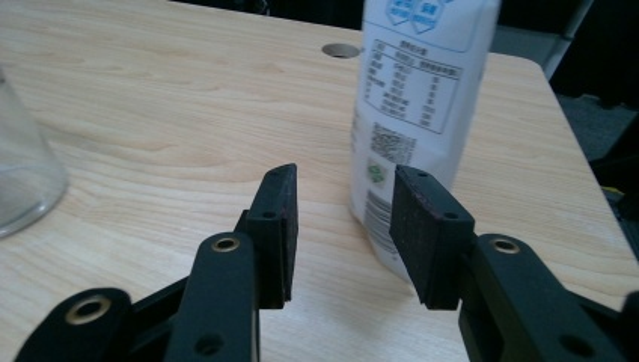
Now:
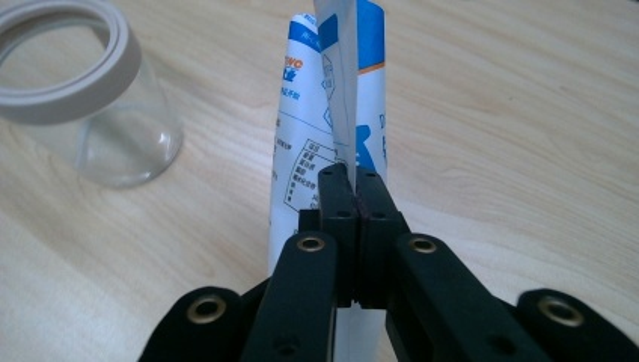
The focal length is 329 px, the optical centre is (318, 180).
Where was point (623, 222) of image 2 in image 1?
[530, 186]
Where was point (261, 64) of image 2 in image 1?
[163, 116]
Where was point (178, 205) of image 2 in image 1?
[53, 252]
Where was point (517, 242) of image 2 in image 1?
hidden
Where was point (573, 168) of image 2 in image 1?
[473, 154]
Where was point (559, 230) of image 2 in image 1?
[480, 202]
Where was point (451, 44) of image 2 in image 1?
[342, 85]
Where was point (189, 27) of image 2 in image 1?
[86, 99]
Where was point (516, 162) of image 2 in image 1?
hidden
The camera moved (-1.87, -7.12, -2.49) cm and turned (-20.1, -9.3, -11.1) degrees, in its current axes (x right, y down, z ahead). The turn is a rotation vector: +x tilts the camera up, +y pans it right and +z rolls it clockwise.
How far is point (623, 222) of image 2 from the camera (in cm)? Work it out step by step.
Match in image 1: (530, 186)
Lens distortion: small
Without the rotation = (530, 186) rotated by (20.1, 9.3, 11.1) degrees = (631, 115)
Parallax in y = 115 − 222 = -107 px
Pixels from centre = 115 − 180 = -65 px
Depth = (focal length × move down − pixels from centre × move ahead) / parallax = (329 × (-7.12) − (-65) × (-2.49)) / (-107) = (-2342.48 − 161.85) / (-107) = -2504.33 / (-107) = 23.4 cm
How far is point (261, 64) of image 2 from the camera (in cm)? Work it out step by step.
Match in image 1: (163, 116)
Lens distortion: small
Without the rotation = (163, 116) rotated by (20.1, 9.3, 11.1) degrees = (234, -37)
Parallax in y = -37 − 64 = -101 px
Pixels from centre = -37 − 180 = -217 px
Depth = (focal length × move down − pixels from centre × move ahead) / parallax = (329 × (-7.12) − (-217) × (-2.49)) / (-101) = (-2342.48 − 540.33) / (-101) = -2882.81 / (-101) = 28.5 cm
